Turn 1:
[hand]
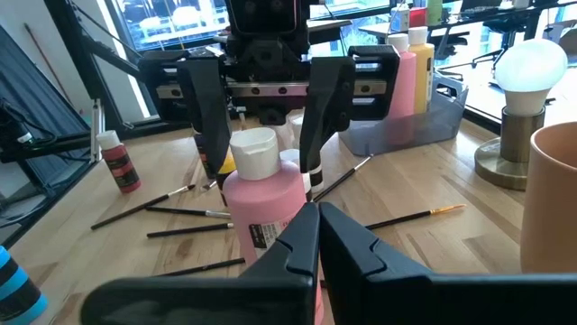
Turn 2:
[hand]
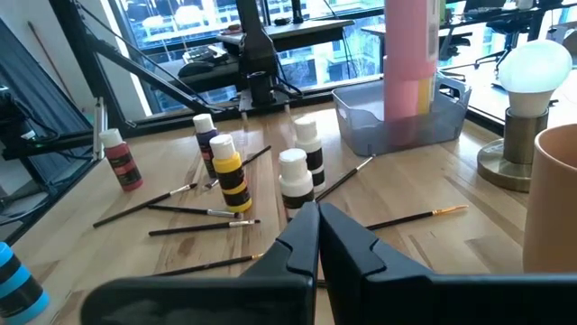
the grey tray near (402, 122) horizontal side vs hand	right
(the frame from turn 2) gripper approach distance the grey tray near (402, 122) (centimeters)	34
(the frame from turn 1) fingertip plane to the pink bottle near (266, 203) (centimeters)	5
